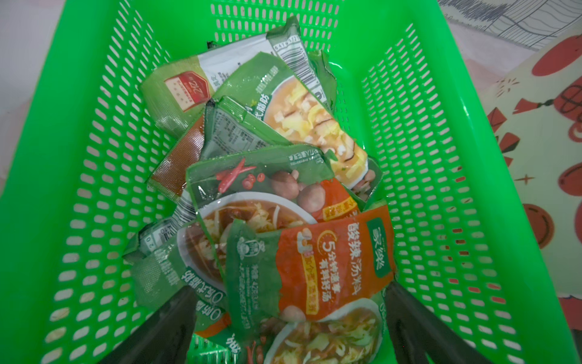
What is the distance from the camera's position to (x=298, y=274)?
119 mm

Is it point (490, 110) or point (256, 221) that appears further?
point (490, 110)

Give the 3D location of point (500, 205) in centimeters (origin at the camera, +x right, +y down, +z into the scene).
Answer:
(13.2, 1.6, 12.7)

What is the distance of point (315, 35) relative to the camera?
23.2 centimetres

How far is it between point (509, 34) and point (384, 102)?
383 mm

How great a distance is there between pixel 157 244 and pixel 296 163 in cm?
9.7

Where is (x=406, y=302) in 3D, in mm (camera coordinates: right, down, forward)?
(46, 45, 79)

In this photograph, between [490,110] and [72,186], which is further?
[490,110]

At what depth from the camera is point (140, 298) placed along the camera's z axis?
11.4 cm

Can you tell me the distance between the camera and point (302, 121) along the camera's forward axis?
155 mm

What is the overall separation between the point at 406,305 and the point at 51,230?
150 mm

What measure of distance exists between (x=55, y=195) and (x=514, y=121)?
32.7 centimetres

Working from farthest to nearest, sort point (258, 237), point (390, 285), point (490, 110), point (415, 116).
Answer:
point (490, 110)
point (415, 116)
point (258, 237)
point (390, 285)

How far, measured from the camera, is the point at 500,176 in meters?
0.130

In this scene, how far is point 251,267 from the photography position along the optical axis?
112 millimetres

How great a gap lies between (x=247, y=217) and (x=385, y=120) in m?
0.172

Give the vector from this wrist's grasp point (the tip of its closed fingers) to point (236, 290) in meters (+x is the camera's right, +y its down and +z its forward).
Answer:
(-0.030, 0.008, 0.020)

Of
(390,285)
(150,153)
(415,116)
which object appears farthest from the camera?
(415,116)

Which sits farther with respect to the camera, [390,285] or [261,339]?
[261,339]

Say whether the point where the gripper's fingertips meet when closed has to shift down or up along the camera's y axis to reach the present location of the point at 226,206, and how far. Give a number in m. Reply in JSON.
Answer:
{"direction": "up", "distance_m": 0.035}

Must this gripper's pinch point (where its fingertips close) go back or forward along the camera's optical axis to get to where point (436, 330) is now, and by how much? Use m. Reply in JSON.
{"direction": "back", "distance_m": 0.030}

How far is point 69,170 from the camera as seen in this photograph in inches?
3.84

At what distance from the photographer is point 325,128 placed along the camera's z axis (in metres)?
0.161

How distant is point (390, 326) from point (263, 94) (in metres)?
0.148

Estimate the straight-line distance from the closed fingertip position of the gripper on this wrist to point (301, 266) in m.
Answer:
0.025

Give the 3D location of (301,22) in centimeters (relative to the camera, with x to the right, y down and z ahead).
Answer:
(1.4, -15.6, 21.8)

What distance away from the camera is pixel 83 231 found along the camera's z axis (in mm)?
101
